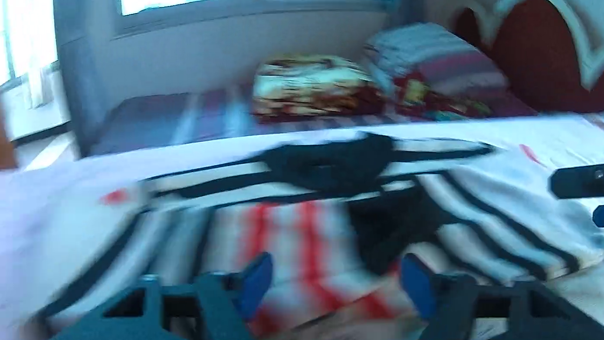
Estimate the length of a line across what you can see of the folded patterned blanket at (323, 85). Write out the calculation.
True size ~ 46.5 cm
Edges: (252, 90), (373, 82)
Apparent size = sqrt((373 - 252)**2 + (90 - 82)**2) = 121 px
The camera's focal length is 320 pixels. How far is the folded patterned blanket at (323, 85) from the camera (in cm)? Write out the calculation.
Depth = focal length * true size / apparent size = 320 * 46.5 / 121 = 123.0 cm
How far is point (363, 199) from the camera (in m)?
0.269
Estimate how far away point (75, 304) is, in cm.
15.0
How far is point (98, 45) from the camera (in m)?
1.300
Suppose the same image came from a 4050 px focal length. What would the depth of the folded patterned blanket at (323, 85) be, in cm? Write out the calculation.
Depth = focal length * true size / apparent size = 4050 * 46.5 / 121 = 1556.4 cm
